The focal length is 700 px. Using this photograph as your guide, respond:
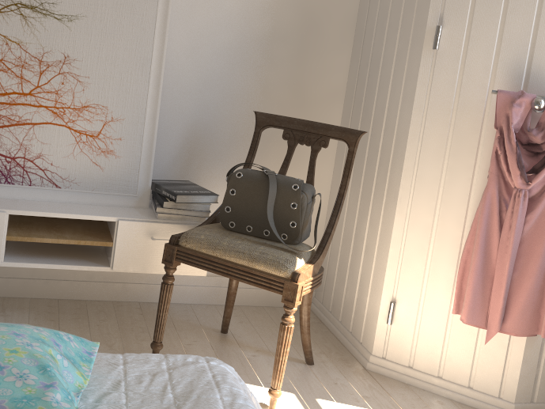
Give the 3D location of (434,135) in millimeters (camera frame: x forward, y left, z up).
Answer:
(2530, -585, 250)

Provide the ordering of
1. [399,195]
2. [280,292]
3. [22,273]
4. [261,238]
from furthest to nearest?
[22,273]
[399,195]
[261,238]
[280,292]

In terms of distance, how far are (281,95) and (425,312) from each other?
1078mm

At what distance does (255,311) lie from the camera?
3153 mm

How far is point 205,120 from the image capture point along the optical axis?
116 inches

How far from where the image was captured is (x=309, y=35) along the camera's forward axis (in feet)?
9.83

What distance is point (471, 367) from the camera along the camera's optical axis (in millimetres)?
2582

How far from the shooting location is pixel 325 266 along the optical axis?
3202 millimetres

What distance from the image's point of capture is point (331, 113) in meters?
3.11

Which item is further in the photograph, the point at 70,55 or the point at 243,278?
the point at 70,55

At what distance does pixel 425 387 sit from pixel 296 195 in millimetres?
871

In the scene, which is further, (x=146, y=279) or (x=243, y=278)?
(x=146, y=279)

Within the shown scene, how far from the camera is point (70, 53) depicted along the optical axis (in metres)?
2.63

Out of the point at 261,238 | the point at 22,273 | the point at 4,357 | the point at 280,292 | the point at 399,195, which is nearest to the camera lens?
the point at 4,357

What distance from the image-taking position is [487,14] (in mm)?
2395

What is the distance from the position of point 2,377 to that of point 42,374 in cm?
5

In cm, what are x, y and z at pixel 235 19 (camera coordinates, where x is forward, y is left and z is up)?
(288, 16, 78)

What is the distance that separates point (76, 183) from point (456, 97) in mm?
1468

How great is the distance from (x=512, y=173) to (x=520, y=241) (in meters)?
0.24

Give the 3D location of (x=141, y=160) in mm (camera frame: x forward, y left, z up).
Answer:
(2770, 521, 177)

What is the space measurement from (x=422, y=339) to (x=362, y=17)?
1358 millimetres

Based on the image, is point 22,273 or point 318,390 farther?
point 22,273

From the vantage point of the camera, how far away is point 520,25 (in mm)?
2353
